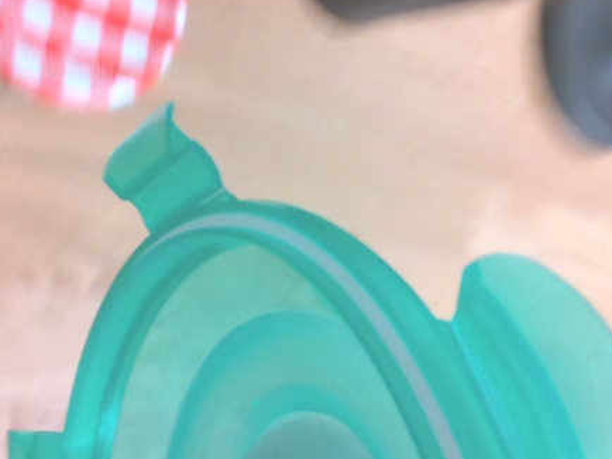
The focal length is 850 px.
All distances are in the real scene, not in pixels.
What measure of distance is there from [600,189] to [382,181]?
0.20 metres

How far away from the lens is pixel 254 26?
44.0cm

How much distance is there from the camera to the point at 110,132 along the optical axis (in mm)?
396

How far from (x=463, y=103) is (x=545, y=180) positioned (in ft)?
0.30

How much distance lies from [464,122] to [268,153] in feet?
0.48

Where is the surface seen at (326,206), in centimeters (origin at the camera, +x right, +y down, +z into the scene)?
(1.1, -1.3, 47.3)

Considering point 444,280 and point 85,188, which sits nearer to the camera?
point 85,188

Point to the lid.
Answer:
[299,441]

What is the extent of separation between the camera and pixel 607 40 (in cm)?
58.7

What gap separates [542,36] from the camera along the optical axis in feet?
1.88

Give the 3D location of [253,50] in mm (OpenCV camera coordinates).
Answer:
(-27, -92, 440)

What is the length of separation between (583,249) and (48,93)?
43.7 centimetres

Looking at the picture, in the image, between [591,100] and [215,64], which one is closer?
[215,64]

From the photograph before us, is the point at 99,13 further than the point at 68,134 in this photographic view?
No

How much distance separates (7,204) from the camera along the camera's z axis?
0.37 metres

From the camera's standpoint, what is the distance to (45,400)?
0.39 m

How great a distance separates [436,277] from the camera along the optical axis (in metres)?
0.53

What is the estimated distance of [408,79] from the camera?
1.658ft
